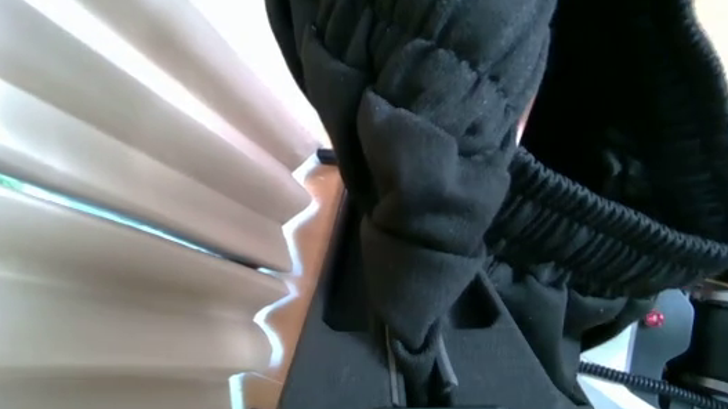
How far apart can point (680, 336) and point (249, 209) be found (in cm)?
93.6

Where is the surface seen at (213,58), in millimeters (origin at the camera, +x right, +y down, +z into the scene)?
(-295, -285, 885)

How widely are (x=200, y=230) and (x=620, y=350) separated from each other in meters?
0.804

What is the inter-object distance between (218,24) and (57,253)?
487 millimetres

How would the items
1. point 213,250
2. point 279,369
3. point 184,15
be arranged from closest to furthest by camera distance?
point 184,15, point 213,250, point 279,369

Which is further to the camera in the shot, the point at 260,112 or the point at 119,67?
the point at 260,112

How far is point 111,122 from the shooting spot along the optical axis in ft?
2.354

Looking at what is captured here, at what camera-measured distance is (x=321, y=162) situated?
1.356 meters

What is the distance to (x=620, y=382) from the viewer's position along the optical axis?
2.568 ft

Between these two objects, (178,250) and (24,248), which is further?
(178,250)

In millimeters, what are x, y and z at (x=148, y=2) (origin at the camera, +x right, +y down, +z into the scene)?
(-349, -327, 728)

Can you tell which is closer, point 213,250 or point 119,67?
point 119,67

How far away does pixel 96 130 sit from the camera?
0.708 metres

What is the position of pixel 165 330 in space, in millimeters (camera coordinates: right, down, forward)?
(-391, 248, 873)

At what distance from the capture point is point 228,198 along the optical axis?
1.048 m

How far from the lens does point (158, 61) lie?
81.3 centimetres

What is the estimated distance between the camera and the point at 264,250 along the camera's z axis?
3.669ft

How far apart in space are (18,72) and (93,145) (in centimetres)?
13.7

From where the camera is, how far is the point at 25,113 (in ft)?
1.915

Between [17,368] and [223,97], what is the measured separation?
61.4 cm

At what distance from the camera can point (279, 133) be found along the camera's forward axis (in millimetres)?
1180

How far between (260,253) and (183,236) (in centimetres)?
26.6

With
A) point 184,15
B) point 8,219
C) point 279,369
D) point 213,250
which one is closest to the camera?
point 8,219
